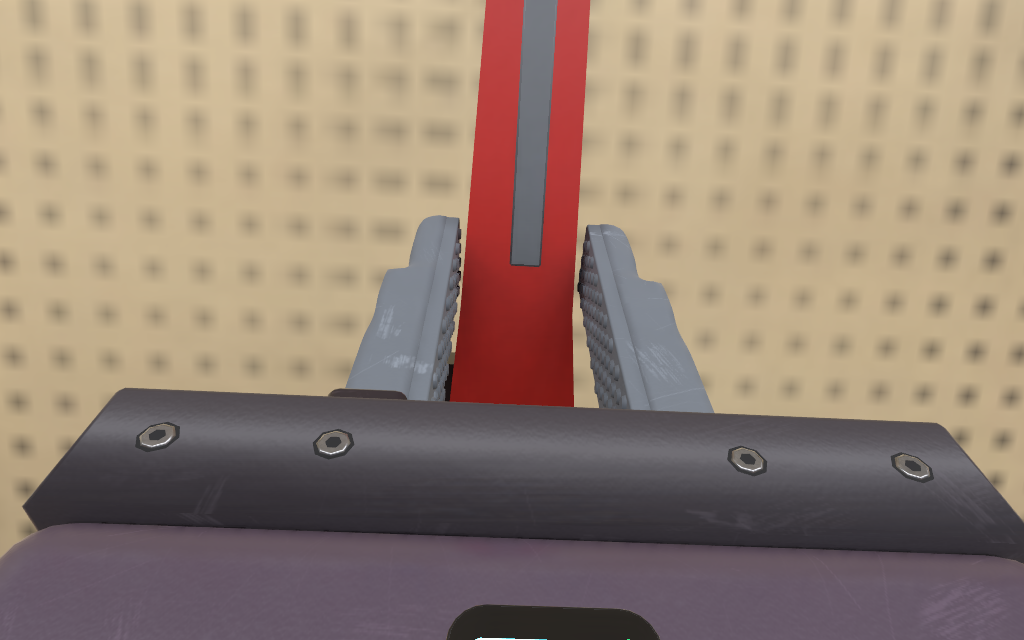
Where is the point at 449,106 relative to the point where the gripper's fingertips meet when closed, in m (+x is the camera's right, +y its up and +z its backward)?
(-0.034, 0.090, -0.137)

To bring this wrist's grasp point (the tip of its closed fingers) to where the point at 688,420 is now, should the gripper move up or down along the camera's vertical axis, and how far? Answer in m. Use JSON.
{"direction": "down", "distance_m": 0.032}

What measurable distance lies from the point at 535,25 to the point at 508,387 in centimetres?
8.9

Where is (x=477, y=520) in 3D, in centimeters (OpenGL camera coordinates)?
(-0.4, -2.1, -6.3)

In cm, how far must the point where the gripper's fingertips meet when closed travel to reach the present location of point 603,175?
16.2

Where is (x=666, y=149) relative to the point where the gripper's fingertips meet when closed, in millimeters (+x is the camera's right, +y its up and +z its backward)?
(77, 70, -143)

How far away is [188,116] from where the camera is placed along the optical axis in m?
0.297

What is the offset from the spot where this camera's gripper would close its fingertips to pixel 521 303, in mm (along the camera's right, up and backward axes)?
(0, -14, 10)

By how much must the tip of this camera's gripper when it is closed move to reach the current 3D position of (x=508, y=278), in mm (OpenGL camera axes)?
(-3, -8, 11)

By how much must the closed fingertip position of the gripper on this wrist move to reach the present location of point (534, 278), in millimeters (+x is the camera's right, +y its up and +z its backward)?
(3, -8, 11)

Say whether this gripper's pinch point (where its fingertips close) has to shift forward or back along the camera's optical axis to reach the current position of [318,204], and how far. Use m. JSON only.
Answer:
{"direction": "forward", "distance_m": 0.143}

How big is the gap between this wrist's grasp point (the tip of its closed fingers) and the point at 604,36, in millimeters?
186

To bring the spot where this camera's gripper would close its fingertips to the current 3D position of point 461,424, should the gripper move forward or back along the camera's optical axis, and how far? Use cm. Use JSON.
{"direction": "back", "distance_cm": 8.8}

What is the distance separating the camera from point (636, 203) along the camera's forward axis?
310mm

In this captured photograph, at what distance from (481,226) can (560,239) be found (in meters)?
0.020

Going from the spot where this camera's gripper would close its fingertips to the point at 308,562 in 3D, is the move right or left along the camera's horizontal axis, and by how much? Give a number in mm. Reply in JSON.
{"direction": "left", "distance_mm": 22}

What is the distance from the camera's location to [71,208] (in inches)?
11.95

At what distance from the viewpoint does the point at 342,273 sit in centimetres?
31.3

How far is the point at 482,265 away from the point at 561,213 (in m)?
0.024

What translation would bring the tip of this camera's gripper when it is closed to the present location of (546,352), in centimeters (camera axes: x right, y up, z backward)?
(0.7, -2.7, 0.8)
